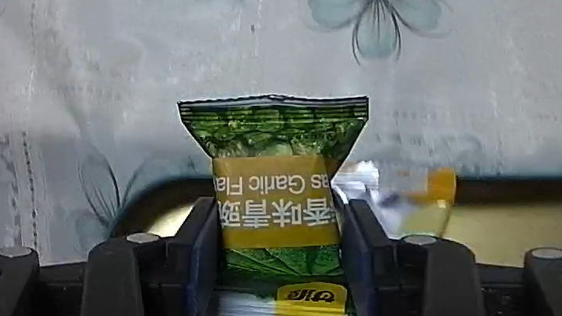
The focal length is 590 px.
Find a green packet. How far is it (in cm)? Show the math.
Position in the image: (274, 150)
Edge pixels: (272, 95), (287, 283)
Apparent size = √((287 - 272)² + (283 - 95)²) = 189 px
Real size ≈ 5.0 cm
Depth = focal length · real size / apparent size = 590 · 5.0 / 189 = 15.6 cm
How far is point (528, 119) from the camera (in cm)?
28.5
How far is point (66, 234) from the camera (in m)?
0.286
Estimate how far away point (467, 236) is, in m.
0.257
